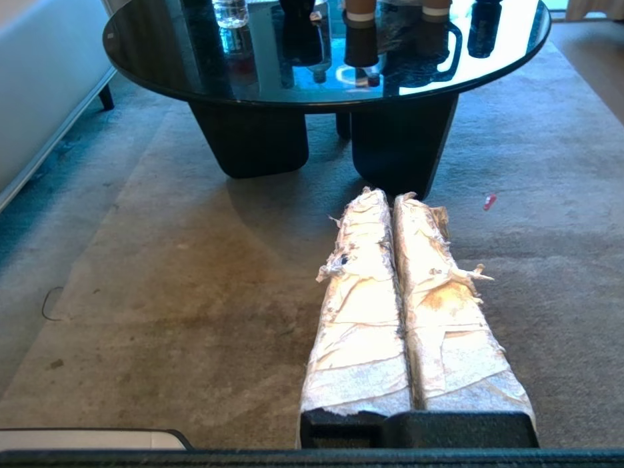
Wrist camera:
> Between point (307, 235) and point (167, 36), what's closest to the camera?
Point (167, 36).
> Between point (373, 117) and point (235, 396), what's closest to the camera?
Point (235, 396).
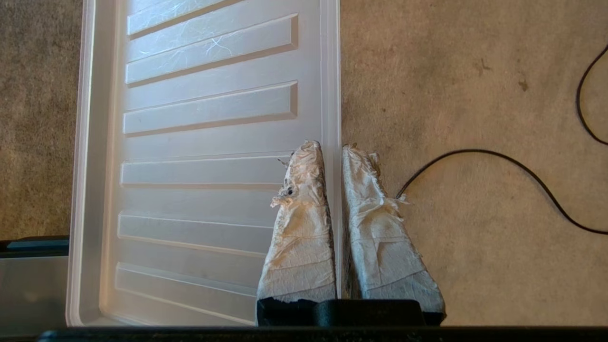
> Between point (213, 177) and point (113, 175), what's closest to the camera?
Point (213, 177).
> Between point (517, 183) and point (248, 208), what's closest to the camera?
Point (248, 208).
